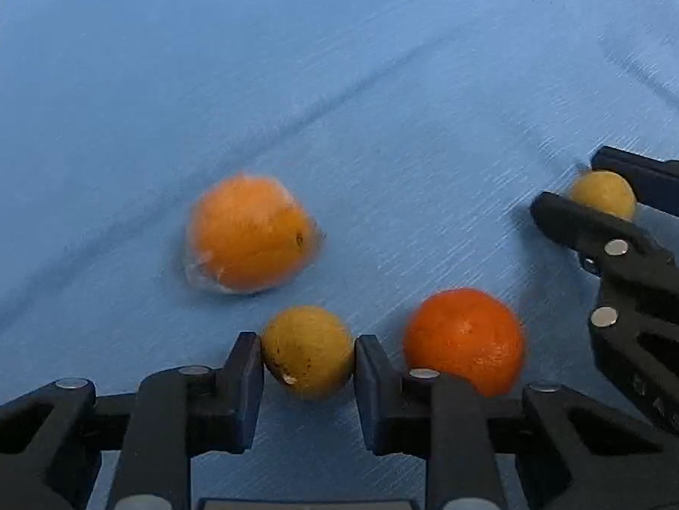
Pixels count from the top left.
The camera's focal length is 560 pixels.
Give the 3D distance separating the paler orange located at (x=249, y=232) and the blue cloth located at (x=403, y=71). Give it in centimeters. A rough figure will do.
11 cm

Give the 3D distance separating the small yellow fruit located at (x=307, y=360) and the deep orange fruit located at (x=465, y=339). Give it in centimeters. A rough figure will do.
5 cm

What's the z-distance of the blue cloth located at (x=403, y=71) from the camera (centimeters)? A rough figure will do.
23 cm

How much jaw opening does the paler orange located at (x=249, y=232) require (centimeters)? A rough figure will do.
4 cm

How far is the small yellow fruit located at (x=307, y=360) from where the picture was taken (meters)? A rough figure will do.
0.14 m

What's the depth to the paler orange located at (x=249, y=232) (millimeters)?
169 mm

